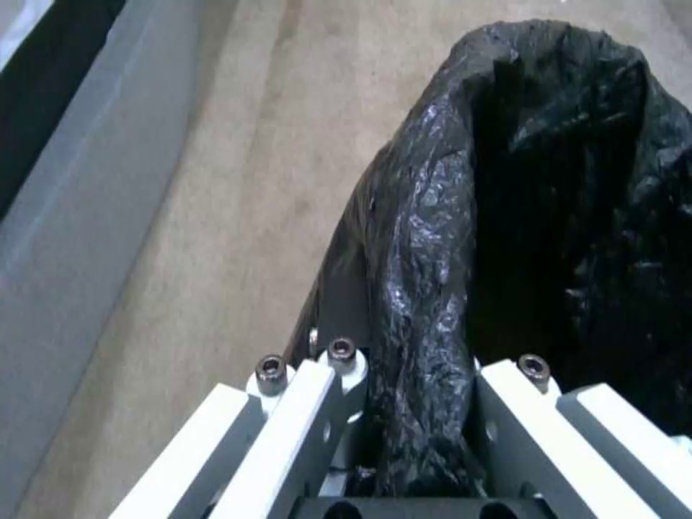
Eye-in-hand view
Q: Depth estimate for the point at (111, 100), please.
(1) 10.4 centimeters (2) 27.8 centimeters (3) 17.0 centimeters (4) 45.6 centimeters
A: 4
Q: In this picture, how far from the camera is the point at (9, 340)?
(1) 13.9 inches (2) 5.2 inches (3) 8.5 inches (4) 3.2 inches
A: 1
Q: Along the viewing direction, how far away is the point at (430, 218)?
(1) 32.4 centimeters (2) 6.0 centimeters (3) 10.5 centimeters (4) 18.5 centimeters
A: 3
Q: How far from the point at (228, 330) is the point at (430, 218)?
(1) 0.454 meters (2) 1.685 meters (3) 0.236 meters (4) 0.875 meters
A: 1
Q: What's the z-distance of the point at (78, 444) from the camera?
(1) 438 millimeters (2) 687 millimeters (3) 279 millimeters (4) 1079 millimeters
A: 1
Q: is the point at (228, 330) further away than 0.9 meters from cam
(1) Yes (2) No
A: 2
